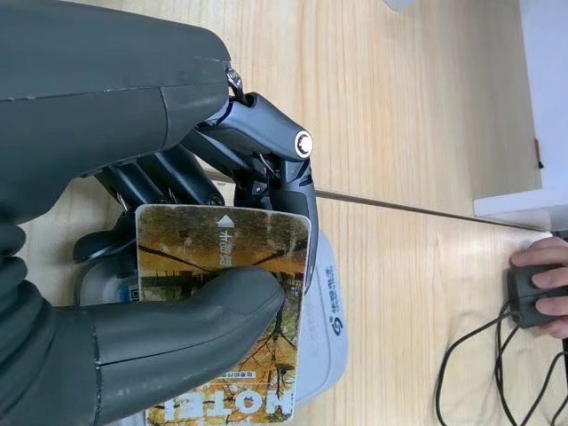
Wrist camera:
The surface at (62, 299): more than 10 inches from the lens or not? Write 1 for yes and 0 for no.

0

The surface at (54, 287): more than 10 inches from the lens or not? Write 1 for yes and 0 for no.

0

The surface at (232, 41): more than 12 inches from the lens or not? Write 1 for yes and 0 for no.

0

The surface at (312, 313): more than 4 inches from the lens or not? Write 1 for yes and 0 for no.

1

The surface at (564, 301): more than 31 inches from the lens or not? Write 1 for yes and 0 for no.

0

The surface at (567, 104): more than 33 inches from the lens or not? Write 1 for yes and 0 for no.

0

